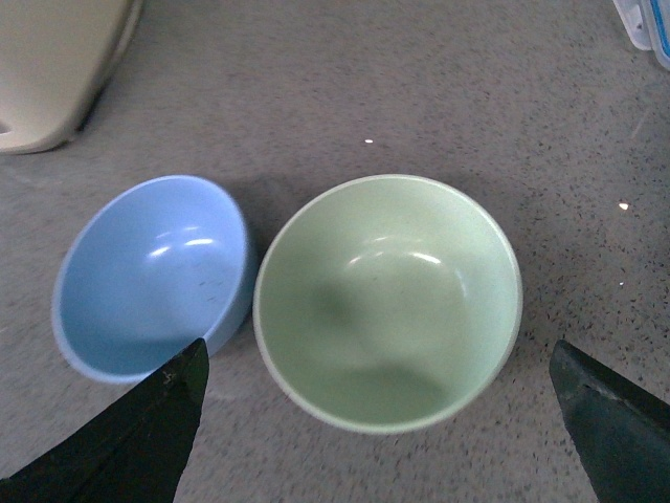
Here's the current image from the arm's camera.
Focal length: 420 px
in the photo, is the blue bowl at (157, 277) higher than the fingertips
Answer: Yes.
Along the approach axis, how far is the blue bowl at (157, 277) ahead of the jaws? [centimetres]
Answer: 17.9 centimetres in the pointing direction.
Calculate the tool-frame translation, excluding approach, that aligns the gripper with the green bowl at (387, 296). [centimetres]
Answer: You'd move 2.4 centimetres right and 8.2 centimetres down.
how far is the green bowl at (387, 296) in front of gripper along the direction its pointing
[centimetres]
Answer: 13.7 centimetres from the fingertips.
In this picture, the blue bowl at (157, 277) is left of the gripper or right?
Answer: Left for the blue bowl at (157, 277).
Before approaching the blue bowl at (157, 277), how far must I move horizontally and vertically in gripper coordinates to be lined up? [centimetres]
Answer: The gripper should go 13.8 centimetres left and 9.5 centimetres down.
